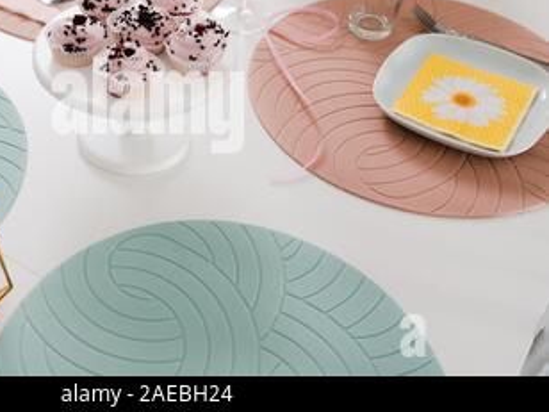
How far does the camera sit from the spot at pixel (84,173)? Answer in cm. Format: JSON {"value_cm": 119.7}
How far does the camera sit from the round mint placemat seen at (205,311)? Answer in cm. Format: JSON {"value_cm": 107.2}
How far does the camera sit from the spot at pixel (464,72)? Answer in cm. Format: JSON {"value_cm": 127.7}
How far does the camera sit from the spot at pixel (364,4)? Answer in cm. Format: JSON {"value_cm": 134.8}
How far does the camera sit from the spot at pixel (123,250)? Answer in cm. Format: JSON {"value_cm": 112.0}
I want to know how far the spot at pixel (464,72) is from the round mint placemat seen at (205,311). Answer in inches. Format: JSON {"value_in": 16.2}
